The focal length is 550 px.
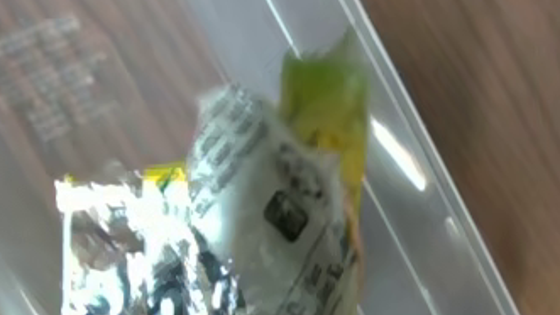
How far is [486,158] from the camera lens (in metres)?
0.26

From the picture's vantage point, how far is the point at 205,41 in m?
0.23

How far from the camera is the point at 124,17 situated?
0.730 feet

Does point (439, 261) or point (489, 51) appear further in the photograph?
point (489, 51)

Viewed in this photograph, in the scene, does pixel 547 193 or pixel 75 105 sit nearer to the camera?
pixel 75 105

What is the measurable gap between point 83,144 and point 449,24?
17.5 centimetres

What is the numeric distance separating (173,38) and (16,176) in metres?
0.08

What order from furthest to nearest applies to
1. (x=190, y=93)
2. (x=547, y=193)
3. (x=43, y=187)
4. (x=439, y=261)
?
(x=547, y=193)
(x=439, y=261)
(x=190, y=93)
(x=43, y=187)

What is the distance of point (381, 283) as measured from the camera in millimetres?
234

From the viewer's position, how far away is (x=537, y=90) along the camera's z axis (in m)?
0.28

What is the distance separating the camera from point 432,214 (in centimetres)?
24.7

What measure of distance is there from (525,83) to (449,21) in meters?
0.05

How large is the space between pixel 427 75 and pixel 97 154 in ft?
0.49

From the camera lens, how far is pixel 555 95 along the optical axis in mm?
279

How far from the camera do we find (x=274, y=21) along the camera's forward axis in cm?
24.0

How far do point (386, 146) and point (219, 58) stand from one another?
0.08 metres

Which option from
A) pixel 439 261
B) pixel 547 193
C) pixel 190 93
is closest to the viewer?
pixel 190 93

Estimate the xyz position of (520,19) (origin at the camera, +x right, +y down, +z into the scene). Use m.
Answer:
(0.123, -0.070, 0.281)

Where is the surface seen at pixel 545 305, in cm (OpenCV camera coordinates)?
(13.1, 7.2, 25.5)

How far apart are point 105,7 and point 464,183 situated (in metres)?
0.17

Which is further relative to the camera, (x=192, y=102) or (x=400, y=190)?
(x=400, y=190)

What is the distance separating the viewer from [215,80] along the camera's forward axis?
8.92 inches

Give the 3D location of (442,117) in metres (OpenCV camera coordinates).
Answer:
(0.077, -0.019, 0.258)
